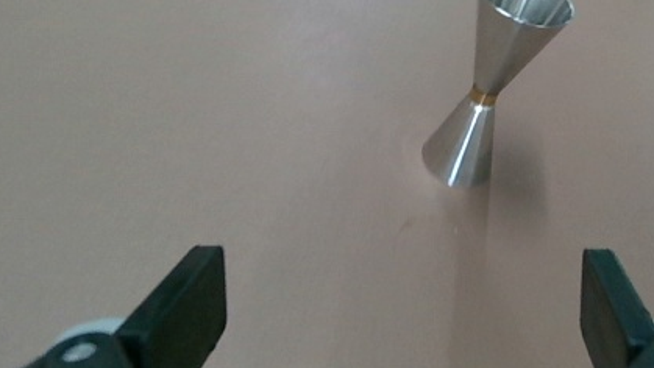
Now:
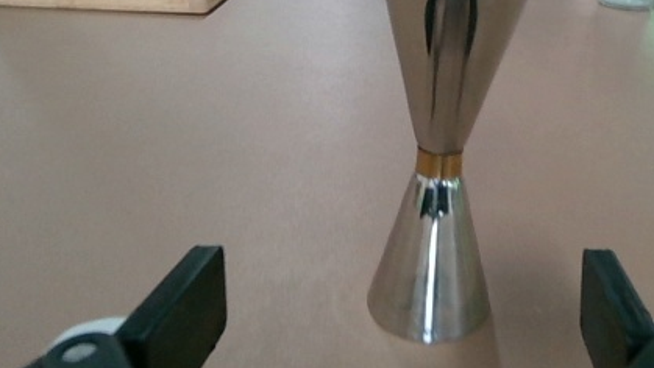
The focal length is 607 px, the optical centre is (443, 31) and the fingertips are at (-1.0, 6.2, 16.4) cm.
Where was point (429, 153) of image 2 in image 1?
[479, 90]
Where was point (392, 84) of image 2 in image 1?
out of view
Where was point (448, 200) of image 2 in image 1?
[483, 117]
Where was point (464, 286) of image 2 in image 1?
[478, 162]
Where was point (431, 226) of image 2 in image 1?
[469, 128]
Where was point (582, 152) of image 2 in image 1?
[585, 71]
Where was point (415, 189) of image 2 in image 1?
[466, 105]
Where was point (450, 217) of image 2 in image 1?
[481, 126]
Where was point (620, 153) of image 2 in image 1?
[611, 79]
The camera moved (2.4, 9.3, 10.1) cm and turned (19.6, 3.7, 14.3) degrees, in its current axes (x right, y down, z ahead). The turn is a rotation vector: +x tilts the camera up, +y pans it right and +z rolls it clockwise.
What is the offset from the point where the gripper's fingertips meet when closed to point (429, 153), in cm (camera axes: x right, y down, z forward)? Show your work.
Same point in image 1: (479, 90)
Lens distortion: small
Corrected for the turn = (479, 90) rotated by (-19.6, -3.7, -14.3) degrees = (484, 306)
Shift in y = 306 − 153 = 153 px
Pixels from centre = 306 − 31 = 275 px
Depth = (focal length × move down − pixels from centre × move ahead) ÷ shift = (607 × 9.3 − 275 × 10.1) ÷ 153 = (5645.1 − 2777.5) ÷ 153 = 2867.6 ÷ 153 = 18.7 cm
Right of the camera = (x − centre x) × depth ÷ focal length = (429 − 443) × 18.7 ÷ 607 = -0.4 cm
Down from the camera = (y − centre y) × depth ÷ focal length = (153 − 31) × 18.7 ÷ 607 = 3.8 cm
From the fingertips = (right, down, depth) − fingertips = (-0.4, 3.8, 18.7) − (-1.0, 6.2, 16.4) = (0.6, -2.4, 2.3) cm
If I closed now, would that point be between the fingertips? no
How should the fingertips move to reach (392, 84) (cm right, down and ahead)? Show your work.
Same point in image 1: out of view, so can't triangulate
Depth ≈ 40.7 cm
Right of the camera = (x − centre x) × depth ÷ focal length = (392 − 443) × 40.7 ÷ 607 = -3.4 cm
Down from the camera = (y − centre y) × depth ÷ focal length = (84 − 31) × 40.7 ÷ 607 = 3.6 cm
From the fingertips = (right, down, depth) − fingertips = (-3.4, 3.6, 40.7) − (-1.0, 6.2, 16.4) = (-2.4, -2.6, 24.3) cm
If I closed now, would that point be between the fingertips? no
